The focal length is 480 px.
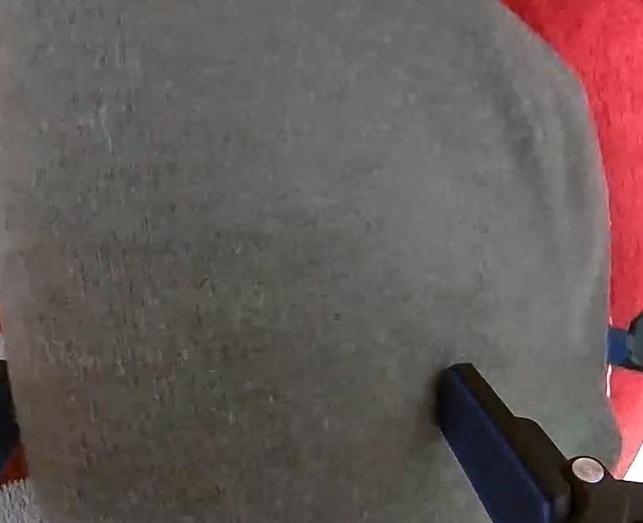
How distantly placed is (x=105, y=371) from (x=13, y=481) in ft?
0.207

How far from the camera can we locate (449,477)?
112 mm

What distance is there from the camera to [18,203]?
0.070m

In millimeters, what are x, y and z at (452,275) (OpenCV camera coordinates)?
(32, 4, 115)

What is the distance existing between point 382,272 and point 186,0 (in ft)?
0.224

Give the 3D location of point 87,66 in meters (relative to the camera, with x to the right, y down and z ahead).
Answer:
(-0.040, -0.034, 0.071)

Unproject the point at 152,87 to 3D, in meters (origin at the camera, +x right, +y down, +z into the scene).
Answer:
(-0.029, -0.030, 0.077)

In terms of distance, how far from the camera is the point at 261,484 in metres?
0.084

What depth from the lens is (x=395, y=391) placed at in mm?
103

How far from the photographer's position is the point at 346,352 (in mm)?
96

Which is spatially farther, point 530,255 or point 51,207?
point 530,255

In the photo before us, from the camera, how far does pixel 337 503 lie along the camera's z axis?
0.093 metres

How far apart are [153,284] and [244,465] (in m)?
0.037

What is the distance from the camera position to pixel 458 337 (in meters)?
0.115

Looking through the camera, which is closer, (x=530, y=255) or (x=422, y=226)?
(x=422, y=226)

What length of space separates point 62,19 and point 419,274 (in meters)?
0.091

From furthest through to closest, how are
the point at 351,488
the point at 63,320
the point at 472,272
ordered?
the point at 472,272
the point at 351,488
the point at 63,320

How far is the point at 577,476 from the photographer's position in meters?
0.071

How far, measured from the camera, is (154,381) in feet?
0.248

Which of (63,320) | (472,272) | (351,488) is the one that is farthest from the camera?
(472,272)

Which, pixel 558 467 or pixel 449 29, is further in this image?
pixel 449 29

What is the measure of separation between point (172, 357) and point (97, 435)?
0.019 meters

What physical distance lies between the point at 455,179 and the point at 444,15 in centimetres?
5.2
